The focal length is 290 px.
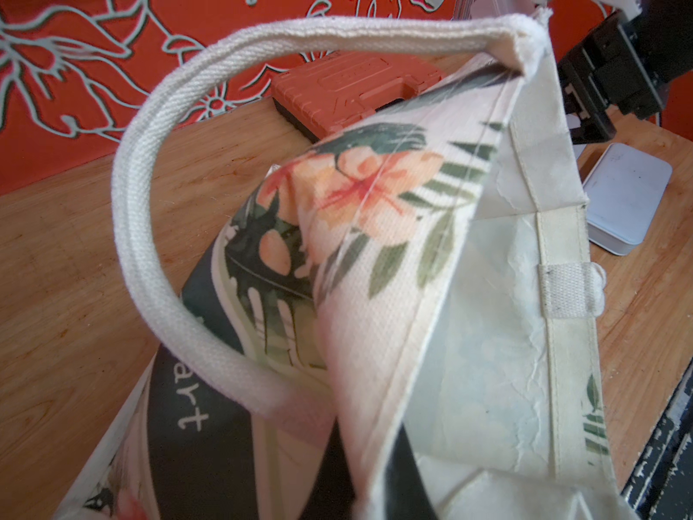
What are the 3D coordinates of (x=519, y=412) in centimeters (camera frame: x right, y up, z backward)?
(11.2, -9.2, -18.4)

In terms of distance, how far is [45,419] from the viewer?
287mm

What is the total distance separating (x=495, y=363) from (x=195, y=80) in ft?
0.719

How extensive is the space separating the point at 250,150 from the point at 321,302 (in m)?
0.468

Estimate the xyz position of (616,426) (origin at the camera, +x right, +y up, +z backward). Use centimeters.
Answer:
(25.4, -14.6, -26.3)

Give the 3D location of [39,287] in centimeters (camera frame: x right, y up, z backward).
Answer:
(-35.3, -2.9, -36.0)

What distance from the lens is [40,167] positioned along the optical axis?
472 millimetres

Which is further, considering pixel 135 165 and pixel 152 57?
pixel 152 57

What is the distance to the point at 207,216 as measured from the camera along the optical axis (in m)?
0.410

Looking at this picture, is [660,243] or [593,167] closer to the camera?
[660,243]

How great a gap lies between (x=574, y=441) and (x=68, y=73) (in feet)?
2.218

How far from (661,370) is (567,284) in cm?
22.7

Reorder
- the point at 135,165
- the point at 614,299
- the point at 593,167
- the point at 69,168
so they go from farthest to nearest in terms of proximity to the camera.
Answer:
the point at 69,168, the point at 593,167, the point at 614,299, the point at 135,165

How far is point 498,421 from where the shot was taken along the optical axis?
0.608 ft

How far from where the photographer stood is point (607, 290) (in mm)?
332

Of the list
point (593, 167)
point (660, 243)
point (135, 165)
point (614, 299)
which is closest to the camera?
point (135, 165)

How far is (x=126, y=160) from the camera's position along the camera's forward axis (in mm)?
107

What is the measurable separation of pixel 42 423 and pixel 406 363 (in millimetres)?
383

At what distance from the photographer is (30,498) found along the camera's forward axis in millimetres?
257

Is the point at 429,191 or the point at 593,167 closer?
the point at 429,191

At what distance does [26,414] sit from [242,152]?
0.373 metres

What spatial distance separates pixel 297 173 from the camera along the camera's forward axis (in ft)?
0.313

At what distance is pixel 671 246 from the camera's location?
36.2 cm
